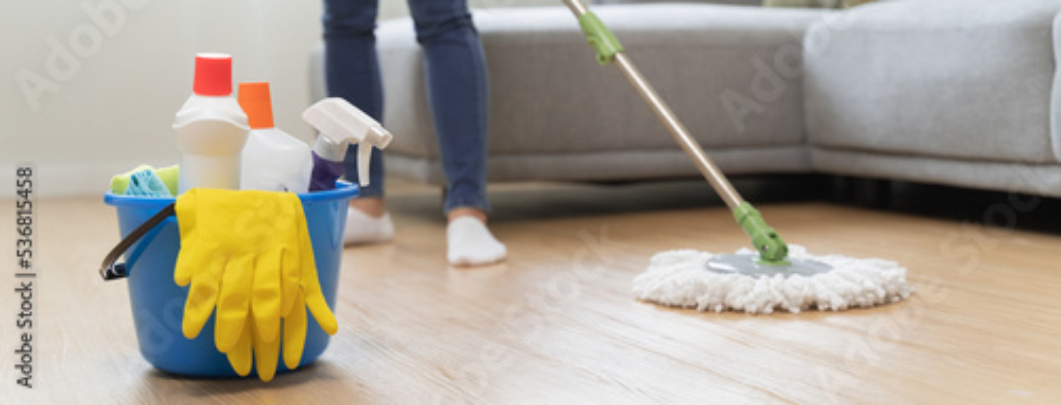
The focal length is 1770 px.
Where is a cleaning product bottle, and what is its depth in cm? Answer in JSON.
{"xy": [211, 128], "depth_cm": 202.8}
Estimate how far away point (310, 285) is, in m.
2.099
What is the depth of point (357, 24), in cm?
332.7
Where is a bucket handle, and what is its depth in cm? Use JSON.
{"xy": [130, 240], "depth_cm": 205.7}
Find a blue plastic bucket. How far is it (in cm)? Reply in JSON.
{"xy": [172, 297], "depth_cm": 208.4}
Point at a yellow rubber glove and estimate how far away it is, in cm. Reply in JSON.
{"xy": [249, 274], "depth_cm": 203.4}
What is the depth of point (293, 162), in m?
2.158
